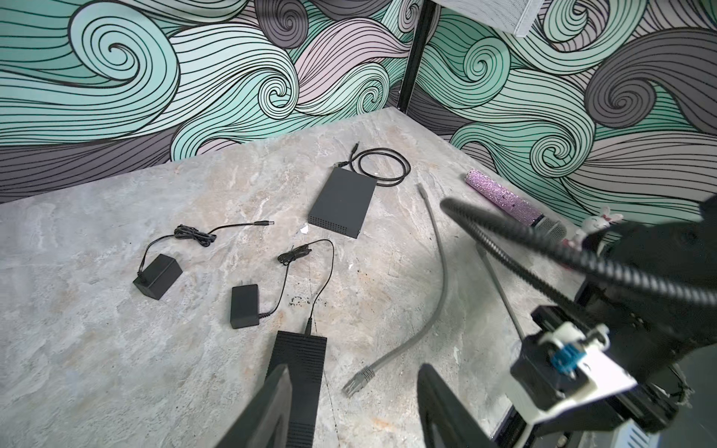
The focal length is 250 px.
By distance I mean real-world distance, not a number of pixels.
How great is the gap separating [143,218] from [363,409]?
465mm

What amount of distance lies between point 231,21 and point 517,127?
73.6 cm

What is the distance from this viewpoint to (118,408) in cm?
27.8

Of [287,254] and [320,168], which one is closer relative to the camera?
[287,254]

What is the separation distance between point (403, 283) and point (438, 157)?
1.411 ft

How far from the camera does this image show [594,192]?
619 millimetres

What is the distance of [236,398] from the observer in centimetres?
29.9

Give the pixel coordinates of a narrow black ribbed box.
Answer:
(299, 382)

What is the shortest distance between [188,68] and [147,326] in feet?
1.51

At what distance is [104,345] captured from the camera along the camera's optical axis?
31.4 centimetres

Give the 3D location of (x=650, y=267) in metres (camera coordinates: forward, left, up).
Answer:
(0.152, -0.180, -0.020)

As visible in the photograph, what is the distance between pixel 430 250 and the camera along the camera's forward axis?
1.612 feet

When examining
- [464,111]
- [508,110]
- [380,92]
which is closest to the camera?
[508,110]

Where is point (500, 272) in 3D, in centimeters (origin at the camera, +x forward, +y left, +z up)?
(48.1, -28.2, -7.5)

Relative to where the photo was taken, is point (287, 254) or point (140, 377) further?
point (287, 254)

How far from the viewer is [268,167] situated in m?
0.58

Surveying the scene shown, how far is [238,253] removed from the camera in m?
0.43

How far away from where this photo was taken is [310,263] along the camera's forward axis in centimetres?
43.4
